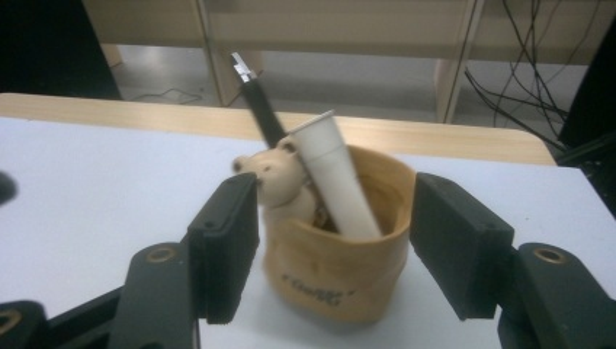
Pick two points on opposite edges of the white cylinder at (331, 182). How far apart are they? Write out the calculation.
Physical size ≈ 2.1 cm
Edge pixels: (318, 188), (355, 173)
Size in pixels = √((355 − 318)² + (188 − 173)²) = 40 px
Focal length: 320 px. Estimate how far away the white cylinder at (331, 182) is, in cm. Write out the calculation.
Distance = focal length × physical size ÷ size in pixels = 320 × 2.1 ÷ 40 = 16.8 cm
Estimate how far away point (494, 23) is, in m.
1.249
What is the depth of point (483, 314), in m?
0.073
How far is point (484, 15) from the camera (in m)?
1.242
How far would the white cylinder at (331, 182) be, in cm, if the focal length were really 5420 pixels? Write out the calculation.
Distance = focal length × physical size ÷ size in pixels = 5420 × 2.1 ÷ 40 = 284.6 cm
